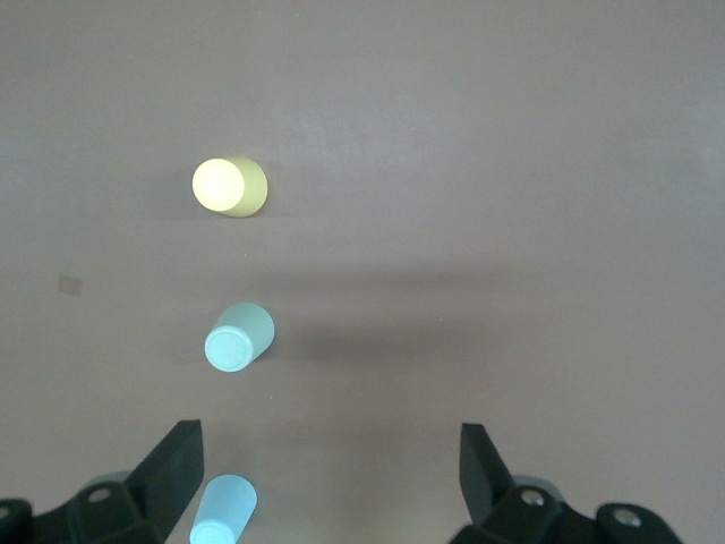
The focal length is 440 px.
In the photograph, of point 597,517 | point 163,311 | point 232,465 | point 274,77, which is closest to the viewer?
point 597,517

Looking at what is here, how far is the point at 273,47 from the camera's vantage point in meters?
0.53

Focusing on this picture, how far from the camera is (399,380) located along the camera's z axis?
0.60 m

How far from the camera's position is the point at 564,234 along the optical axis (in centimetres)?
57.4

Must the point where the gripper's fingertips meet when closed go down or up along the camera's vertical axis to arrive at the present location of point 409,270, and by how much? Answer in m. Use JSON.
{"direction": "up", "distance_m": 0.064}

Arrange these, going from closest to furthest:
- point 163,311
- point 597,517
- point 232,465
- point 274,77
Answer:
point 597,517, point 274,77, point 163,311, point 232,465

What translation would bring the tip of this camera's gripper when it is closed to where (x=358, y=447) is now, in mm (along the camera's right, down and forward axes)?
(1, 185, 453)

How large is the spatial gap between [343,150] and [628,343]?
46.6 cm

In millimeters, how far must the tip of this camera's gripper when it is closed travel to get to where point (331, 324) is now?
425

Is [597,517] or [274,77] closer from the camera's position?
[597,517]

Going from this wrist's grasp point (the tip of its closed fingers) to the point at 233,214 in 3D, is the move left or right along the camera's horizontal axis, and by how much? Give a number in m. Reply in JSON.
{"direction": "left", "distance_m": 0.148}

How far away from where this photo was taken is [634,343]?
1.967ft

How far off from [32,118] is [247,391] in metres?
0.44

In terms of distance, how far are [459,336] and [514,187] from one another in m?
0.21

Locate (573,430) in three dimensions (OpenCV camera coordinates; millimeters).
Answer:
(296, 222, 618)

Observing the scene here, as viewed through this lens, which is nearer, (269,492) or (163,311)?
(163,311)

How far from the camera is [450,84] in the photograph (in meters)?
0.54

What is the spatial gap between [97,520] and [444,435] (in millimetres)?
573

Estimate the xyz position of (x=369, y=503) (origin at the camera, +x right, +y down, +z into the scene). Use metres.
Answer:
(0.007, 0.333, 0.631)

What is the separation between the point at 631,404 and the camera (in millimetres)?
613

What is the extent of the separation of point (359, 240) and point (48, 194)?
402mm

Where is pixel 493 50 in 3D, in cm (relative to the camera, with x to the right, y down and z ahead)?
(15.8, -27.5, 53.6)

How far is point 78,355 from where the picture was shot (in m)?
0.59

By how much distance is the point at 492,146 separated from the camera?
55.5cm

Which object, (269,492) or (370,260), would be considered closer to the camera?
(370,260)

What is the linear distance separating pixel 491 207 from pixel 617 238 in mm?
176

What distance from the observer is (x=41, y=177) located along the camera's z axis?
0.55 metres
